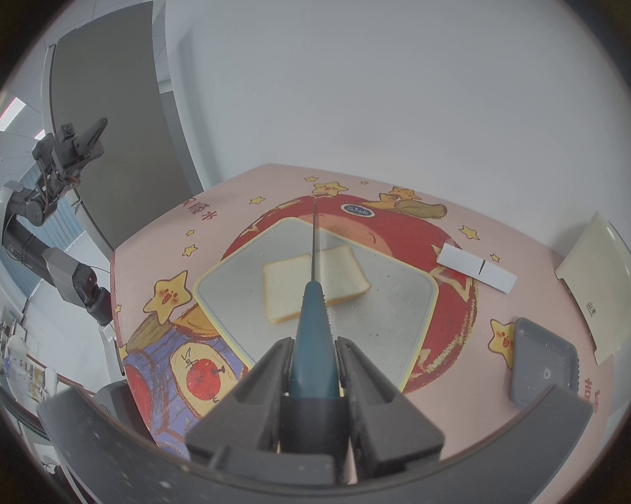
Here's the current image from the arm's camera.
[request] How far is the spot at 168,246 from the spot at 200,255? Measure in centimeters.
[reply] 10.3
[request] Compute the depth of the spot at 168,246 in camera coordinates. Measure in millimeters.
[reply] 276
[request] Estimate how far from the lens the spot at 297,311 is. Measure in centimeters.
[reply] 16.3
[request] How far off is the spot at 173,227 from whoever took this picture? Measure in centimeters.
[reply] 32.5
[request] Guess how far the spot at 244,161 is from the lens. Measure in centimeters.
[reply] 69.4
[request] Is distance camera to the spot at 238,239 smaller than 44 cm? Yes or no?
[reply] Yes
